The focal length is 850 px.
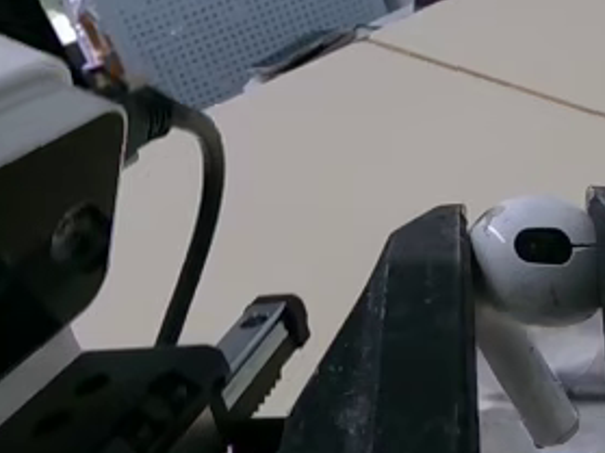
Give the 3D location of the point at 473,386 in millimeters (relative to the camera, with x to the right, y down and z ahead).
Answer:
(13, 13, 67)

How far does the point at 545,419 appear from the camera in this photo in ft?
0.372

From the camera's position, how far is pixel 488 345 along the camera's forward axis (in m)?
0.101

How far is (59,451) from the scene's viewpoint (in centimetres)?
13.4

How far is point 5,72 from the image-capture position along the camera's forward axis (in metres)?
0.127

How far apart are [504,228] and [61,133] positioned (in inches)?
2.54

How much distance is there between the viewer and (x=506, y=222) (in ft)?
0.306

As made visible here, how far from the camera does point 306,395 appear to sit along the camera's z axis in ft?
0.232

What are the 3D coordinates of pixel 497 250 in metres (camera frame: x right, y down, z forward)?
(0.021, 0.003, 0.091)

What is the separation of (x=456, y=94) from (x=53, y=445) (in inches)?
17.35

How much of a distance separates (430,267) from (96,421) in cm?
7.8

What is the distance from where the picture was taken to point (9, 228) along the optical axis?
0.120 metres

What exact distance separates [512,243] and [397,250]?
0.016 metres

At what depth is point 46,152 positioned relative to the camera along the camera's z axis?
122mm

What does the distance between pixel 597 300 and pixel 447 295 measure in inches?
1.00

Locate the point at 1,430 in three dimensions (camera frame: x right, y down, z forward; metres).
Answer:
(-0.045, 0.030, 0.142)

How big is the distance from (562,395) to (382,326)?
0.168ft

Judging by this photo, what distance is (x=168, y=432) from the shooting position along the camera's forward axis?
0.463 feet
